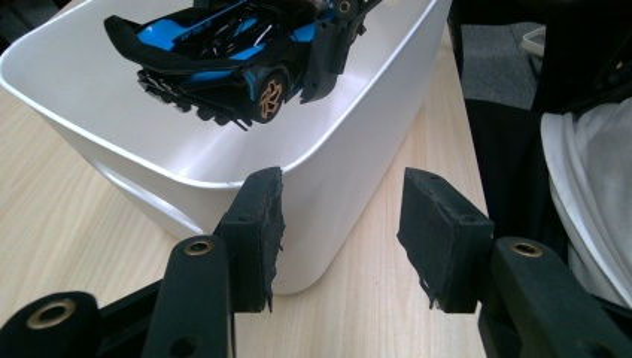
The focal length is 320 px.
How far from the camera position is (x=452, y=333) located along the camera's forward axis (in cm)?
21.0

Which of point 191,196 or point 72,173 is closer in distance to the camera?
point 191,196

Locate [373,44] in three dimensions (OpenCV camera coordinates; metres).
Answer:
(0.061, -0.143, 0.341)

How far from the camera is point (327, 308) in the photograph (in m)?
0.224

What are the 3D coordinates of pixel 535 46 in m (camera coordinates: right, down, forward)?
(0.905, -0.545, 1.322)

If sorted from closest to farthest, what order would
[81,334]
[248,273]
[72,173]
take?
[81,334] < [248,273] < [72,173]

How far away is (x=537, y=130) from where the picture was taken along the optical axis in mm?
379

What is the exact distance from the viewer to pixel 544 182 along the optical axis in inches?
12.73

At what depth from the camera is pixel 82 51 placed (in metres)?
0.202

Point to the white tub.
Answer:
(358, 140)

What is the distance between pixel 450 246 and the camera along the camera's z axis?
0.075 m

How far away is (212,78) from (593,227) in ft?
1.039

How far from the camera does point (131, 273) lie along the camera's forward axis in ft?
0.813

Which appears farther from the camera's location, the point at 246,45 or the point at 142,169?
the point at 246,45

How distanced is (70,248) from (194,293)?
27.7 centimetres

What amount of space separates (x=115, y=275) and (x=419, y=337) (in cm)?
22.7

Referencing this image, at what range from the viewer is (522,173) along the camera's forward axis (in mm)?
342

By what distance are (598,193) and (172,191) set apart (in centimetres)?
33.4
